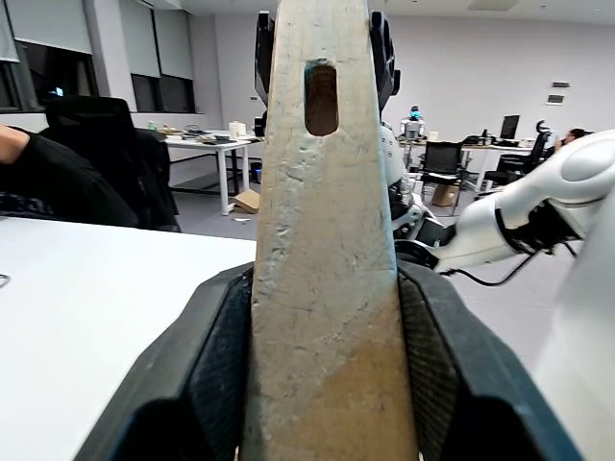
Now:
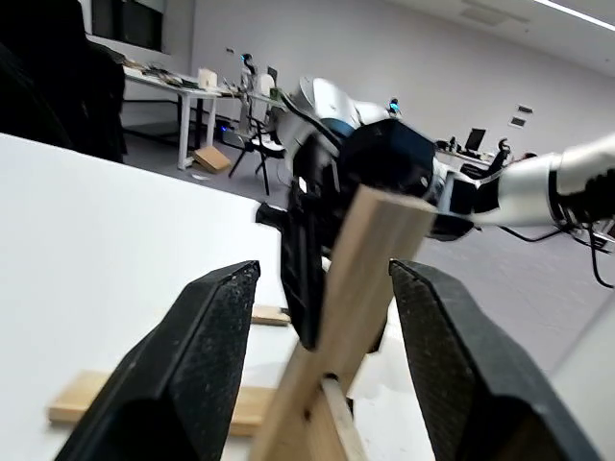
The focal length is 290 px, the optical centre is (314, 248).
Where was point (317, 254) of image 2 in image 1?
moved
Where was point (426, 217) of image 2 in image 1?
moved
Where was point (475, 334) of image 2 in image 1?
on the gripper
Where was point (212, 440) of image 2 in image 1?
on the gripper
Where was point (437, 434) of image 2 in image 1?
on the gripper
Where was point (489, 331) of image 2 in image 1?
on the gripper
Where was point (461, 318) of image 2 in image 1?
on the gripper
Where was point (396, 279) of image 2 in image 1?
on the gripper
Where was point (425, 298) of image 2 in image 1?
on the gripper
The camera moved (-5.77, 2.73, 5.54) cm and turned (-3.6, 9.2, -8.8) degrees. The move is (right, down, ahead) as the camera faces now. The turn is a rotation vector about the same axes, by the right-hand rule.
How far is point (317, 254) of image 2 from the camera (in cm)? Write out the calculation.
Match in image 1: it moved, so can't triangulate
Estimated depth ≈ 16.2 cm
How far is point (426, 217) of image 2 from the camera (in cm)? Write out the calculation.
Match in image 1: it moved, so can't triangulate
Estimated depth ≈ 15.1 cm
